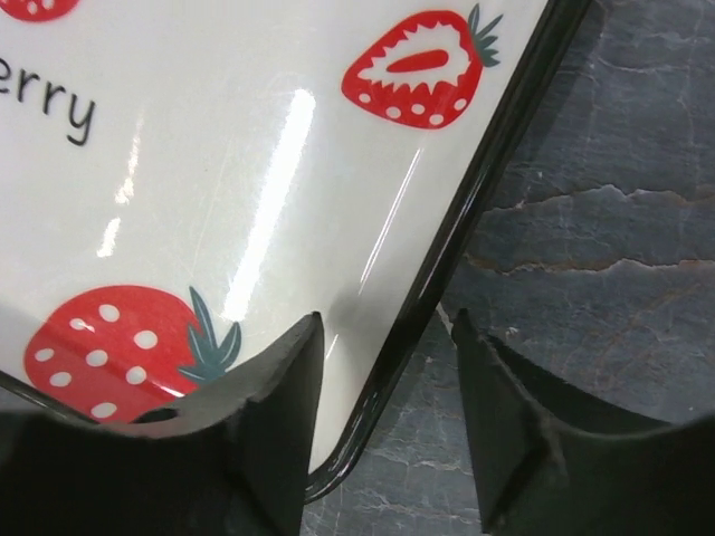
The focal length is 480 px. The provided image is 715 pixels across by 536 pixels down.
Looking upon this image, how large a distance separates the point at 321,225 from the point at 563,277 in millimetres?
75

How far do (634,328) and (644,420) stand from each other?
8.0 cm

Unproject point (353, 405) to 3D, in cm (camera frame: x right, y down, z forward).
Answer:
(-0.1, 4.7, 16.6)

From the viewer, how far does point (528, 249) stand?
0.14 m

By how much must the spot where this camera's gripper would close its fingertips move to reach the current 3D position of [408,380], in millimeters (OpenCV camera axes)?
(7, 21, 13)

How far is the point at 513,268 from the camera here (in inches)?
5.61

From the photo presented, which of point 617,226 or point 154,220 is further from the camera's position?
point 154,220

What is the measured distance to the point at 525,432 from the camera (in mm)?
70

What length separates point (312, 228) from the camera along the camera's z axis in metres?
0.15

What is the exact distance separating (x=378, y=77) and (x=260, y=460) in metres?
0.10

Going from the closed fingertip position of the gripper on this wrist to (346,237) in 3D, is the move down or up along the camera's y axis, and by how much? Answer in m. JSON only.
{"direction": "up", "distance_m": 0.027}

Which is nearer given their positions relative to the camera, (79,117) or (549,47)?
(549,47)

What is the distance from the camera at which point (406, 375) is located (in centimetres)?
16.2

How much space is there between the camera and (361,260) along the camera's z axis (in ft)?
0.50

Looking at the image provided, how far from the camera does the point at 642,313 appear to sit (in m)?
0.14

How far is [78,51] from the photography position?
0.519ft

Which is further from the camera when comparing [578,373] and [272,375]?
[578,373]

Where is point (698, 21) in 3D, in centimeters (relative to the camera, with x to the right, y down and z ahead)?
(8.5, -6.2, 11.3)

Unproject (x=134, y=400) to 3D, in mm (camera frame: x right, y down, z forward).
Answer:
(-81, 49, 183)

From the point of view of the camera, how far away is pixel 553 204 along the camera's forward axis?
0.14m

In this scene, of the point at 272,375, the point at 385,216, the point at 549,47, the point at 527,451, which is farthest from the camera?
the point at 385,216

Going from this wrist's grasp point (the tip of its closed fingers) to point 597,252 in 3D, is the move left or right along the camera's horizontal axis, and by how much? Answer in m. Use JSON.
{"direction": "right", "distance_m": 0.059}

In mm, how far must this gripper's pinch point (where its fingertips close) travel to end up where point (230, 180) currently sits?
68

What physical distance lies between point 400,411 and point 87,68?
15.1cm

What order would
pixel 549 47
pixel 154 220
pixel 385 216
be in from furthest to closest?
pixel 154 220 > pixel 385 216 > pixel 549 47

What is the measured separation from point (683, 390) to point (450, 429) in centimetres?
7.4

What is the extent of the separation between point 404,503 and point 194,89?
15.8cm
